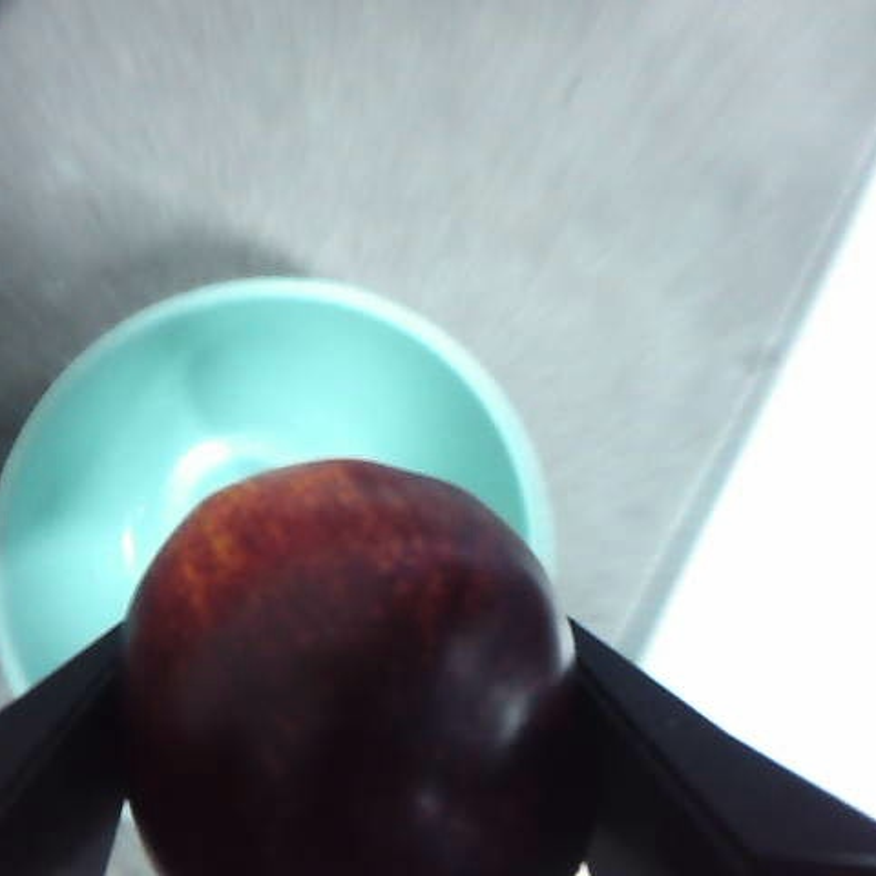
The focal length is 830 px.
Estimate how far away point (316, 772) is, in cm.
8.5
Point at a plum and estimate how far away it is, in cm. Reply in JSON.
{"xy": [349, 672], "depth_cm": 8.6}
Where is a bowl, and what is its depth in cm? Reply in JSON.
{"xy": [241, 418], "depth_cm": 23.4}
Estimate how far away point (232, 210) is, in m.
0.236
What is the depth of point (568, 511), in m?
0.260
